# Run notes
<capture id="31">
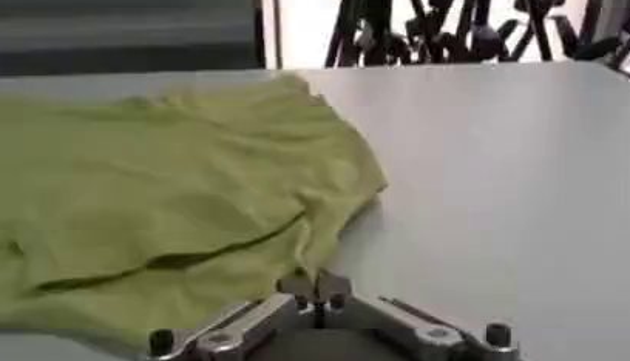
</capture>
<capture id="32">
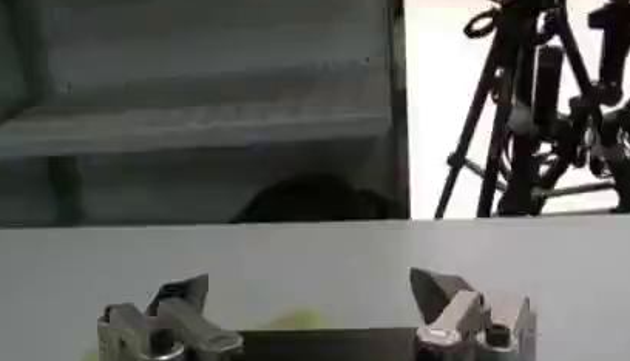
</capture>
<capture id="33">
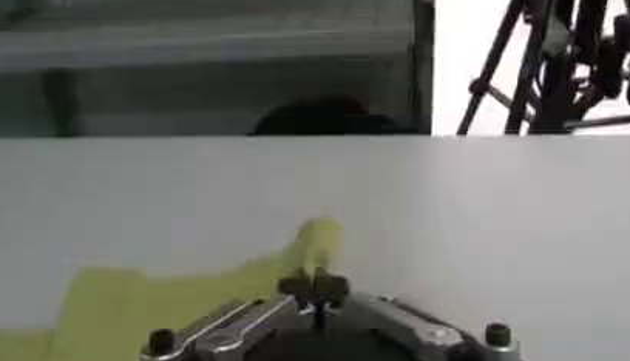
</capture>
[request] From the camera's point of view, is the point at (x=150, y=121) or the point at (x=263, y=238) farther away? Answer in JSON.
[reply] {"estimate": "point at (x=150, y=121)"}
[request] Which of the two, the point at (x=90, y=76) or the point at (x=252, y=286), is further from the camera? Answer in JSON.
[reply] {"estimate": "point at (x=90, y=76)"}
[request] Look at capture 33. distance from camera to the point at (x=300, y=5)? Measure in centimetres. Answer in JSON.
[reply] {"estimate_cm": 97.0}
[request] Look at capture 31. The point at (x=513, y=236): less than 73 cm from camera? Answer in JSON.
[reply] {"estimate": true}
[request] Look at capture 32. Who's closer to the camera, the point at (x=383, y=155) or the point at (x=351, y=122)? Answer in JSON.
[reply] {"estimate": "point at (x=351, y=122)"}
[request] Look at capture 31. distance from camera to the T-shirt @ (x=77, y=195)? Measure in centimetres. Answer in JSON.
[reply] {"estimate_cm": 36.3}
